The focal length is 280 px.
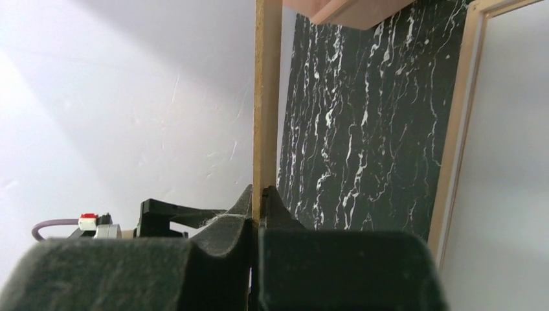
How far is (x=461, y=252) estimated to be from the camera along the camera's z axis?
32.0 cm

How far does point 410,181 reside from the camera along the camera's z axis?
40.2cm

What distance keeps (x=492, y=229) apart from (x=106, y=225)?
44.2 cm

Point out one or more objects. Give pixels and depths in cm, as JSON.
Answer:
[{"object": "frame rail", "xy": [456, 129], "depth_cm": 32.7}]

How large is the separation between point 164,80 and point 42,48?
27.7 cm

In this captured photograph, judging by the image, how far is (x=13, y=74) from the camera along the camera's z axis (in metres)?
0.644

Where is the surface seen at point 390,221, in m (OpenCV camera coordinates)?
(0.176, 0.097, 0.426)

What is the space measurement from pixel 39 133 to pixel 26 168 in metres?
0.090

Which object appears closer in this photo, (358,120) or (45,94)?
(358,120)

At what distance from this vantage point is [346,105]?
0.567 metres

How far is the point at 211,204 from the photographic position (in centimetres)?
82.2

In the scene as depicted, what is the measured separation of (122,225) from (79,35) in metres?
0.492

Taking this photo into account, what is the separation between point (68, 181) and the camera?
0.697 metres

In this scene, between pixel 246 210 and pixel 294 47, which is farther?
pixel 294 47

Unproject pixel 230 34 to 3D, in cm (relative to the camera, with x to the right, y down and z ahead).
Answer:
(-12.8, -35.9, 81.2)

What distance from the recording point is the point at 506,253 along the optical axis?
0.279 meters

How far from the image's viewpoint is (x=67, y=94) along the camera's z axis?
683 millimetres

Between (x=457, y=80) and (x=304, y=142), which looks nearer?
(x=457, y=80)
